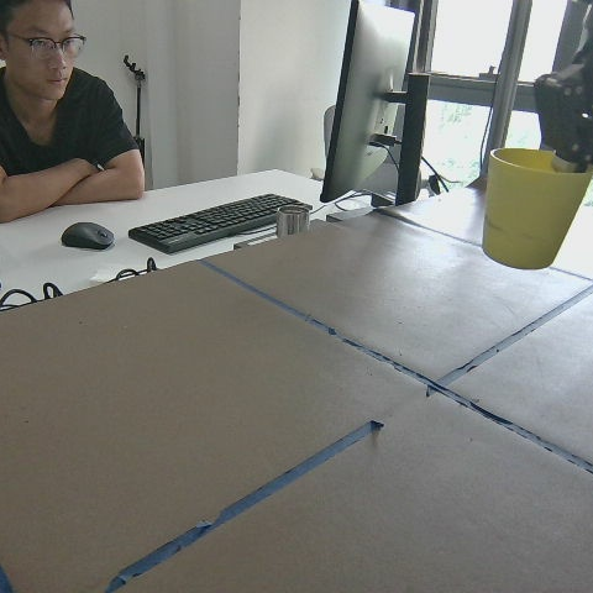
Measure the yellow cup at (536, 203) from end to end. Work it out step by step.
True span ≈ 11.5 cm
Opposite edges: (529, 268), (542, 151)
Apparent span = sqrt((542 - 529)^2 + (268 - 151)^2) = 118 px
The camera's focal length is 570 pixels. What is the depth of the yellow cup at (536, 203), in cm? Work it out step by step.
Depth = focal length * true span / apparent span = 570 * 11.5 / 118 = 55.6 cm
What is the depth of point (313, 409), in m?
0.51
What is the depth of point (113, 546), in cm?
37.3
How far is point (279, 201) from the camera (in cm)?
139.4
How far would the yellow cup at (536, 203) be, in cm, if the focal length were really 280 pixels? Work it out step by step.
Depth = focal length * true span / apparent span = 280 * 11.5 / 118 = 27.3 cm
